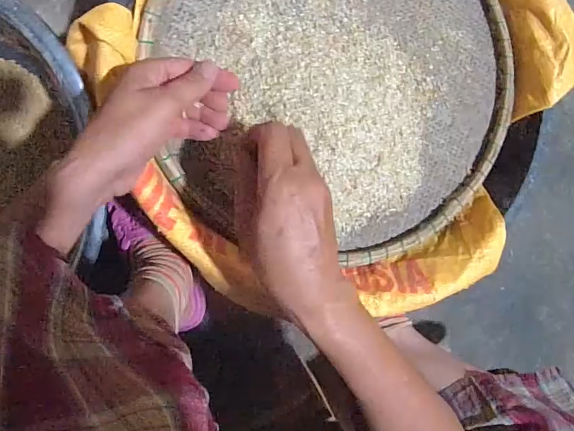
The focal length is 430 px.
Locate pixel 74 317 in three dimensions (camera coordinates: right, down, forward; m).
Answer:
(-0.122, 0.061, 0.225)

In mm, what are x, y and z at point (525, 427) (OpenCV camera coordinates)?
(242, 217, 352)

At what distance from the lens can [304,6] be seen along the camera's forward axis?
1.267 feet

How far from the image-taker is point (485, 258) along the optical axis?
0.43 m

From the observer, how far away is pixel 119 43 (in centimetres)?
30.5

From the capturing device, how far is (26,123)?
0.42 metres

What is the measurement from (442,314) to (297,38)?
0.49 metres

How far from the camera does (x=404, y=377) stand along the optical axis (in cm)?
30.9

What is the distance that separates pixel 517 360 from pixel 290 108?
2.299ft

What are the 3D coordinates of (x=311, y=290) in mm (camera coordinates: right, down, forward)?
(16, 49, 279)

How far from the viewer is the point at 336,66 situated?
15.40 inches

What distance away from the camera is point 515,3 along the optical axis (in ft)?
1.32

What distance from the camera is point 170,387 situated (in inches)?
7.33

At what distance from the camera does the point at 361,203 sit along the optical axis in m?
0.44
